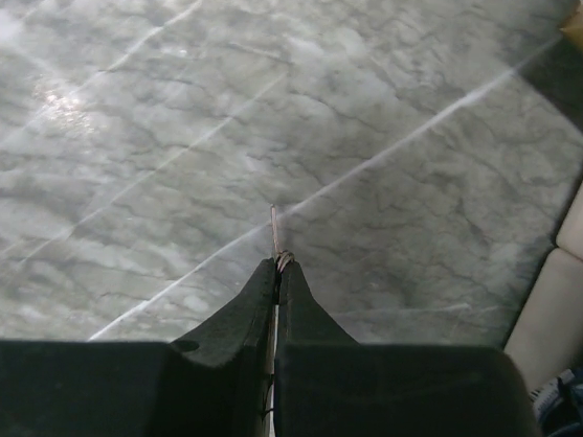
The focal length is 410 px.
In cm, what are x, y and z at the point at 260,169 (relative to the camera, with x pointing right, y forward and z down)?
(-1.1, 14.8, -1.7)

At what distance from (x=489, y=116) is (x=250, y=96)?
0.087 metres

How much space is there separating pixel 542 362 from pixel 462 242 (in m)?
0.062

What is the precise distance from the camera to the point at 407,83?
14.2 cm

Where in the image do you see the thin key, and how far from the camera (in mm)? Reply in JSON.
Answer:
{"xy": [274, 228], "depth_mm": 157}

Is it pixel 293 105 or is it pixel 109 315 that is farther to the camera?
pixel 109 315

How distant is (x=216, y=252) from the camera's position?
159mm

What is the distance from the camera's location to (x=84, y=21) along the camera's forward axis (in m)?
0.124

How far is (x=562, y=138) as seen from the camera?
0.511 ft

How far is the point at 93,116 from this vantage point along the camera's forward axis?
0.135 meters

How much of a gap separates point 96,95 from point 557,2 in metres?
0.156

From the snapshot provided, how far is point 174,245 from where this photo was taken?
15.6cm

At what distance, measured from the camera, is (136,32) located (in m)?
0.127

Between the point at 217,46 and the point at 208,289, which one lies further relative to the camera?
the point at 208,289

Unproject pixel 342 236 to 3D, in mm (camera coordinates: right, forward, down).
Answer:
(20, 162, 7)

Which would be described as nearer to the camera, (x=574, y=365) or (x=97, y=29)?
(x=97, y=29)

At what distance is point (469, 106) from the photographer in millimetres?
147

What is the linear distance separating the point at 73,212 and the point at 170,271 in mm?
40
